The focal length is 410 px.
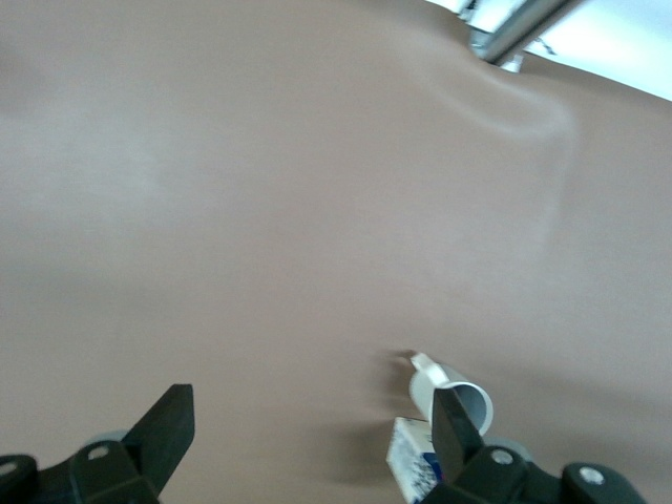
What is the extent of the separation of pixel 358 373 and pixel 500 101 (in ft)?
1.515

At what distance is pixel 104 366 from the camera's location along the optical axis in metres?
0.560

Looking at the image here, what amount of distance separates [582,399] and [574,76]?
511mm

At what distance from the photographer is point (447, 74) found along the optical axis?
1.973 ft

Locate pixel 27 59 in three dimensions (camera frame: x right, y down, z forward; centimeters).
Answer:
(-41.0, -26.0, 53.2)

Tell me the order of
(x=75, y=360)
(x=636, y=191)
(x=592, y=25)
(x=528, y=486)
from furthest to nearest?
1. (x=636, y=191)
2. (x=592, y=25)
3. (x=75, y=360)
4. (x=528, y=486)

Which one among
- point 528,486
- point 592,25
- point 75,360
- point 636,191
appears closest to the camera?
point 528,486

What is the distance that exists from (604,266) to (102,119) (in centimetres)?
77.7

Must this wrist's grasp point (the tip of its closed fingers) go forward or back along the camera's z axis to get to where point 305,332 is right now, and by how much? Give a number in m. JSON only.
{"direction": "forward", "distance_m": 0.427}

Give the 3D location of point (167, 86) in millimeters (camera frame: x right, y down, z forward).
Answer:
(-236, -233, 554)

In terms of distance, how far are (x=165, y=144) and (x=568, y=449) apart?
771mm

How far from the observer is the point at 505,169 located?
61.8cm

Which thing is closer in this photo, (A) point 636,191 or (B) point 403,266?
(B) point 403,266

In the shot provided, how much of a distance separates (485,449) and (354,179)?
51.0cm

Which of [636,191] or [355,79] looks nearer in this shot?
[355,79]

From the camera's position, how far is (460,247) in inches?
24.18

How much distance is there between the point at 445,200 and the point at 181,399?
0.533 m

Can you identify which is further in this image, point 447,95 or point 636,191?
point 636,191

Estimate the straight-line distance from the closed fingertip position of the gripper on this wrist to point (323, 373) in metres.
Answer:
0.447

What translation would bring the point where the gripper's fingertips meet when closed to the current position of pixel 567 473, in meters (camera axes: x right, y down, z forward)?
(0.067, -0.009, -0.065)

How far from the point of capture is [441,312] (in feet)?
2.016

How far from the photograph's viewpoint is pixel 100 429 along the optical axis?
0.563 metres

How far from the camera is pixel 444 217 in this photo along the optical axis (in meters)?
0.609

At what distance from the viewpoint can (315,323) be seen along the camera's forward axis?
59.3 cm

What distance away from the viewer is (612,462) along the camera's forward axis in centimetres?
65.9

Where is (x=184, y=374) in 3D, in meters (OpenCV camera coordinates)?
(-0.219, 0.167, 0.573)

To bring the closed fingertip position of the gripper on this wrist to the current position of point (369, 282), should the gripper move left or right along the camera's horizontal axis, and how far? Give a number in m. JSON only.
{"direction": "right", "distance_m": 0.054}
